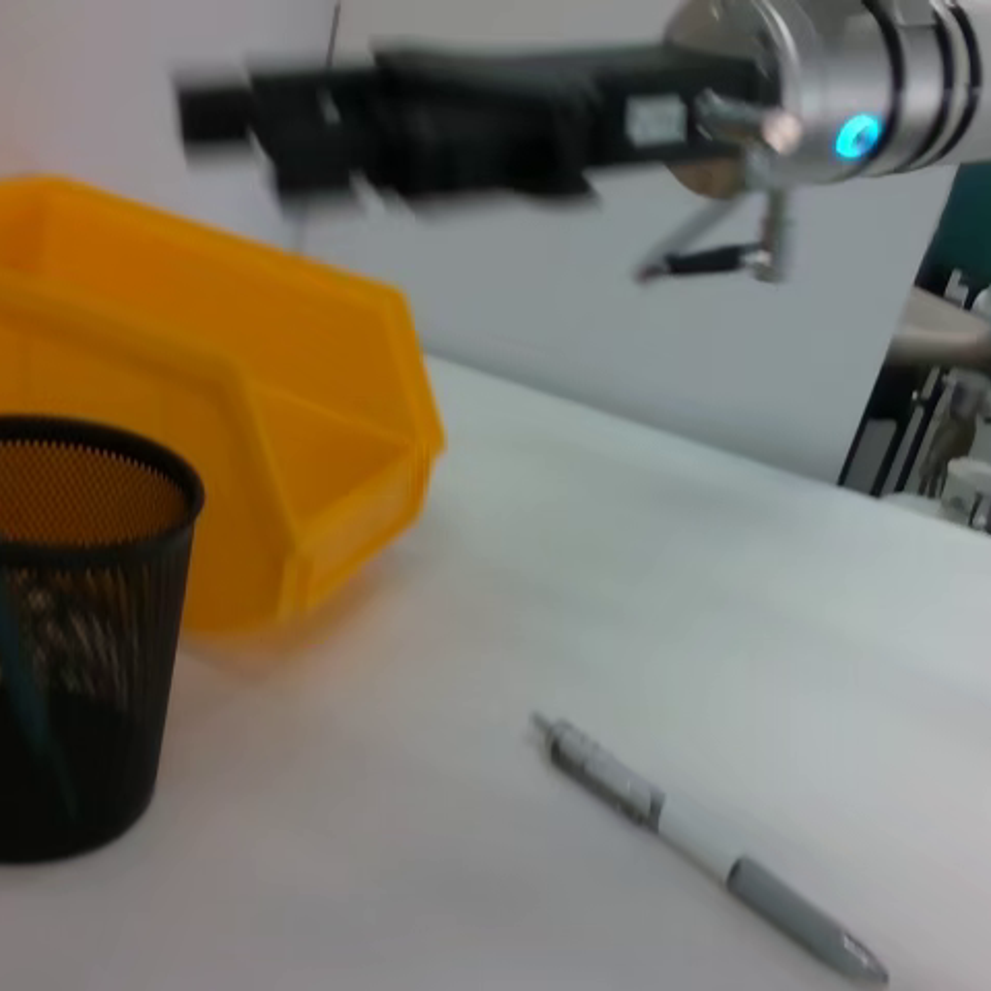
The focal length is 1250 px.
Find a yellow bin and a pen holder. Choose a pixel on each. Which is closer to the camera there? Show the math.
Yellow bin: at (89, 304), depth ~ 43.8 cm
Pen holder: at (89, 504), depth ~ 38.9 cm
Compare the depths: 38.9 < 43.8
Closer to the camera: pen holder
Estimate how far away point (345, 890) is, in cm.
37.6
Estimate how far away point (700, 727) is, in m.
0.505
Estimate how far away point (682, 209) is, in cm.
79.8
